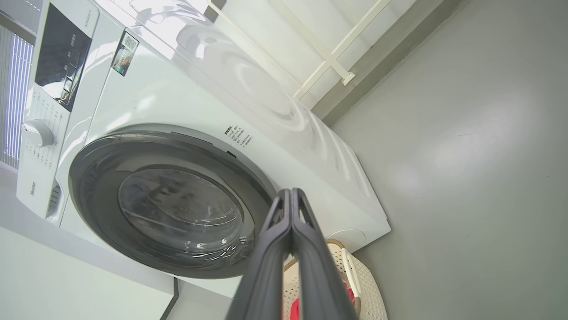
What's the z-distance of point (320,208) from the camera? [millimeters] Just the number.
530
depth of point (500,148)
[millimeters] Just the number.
495
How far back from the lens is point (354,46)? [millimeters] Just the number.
1266
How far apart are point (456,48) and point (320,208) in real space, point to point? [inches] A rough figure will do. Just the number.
34
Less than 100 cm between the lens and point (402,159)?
Yes
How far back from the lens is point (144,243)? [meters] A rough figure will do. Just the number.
0.61
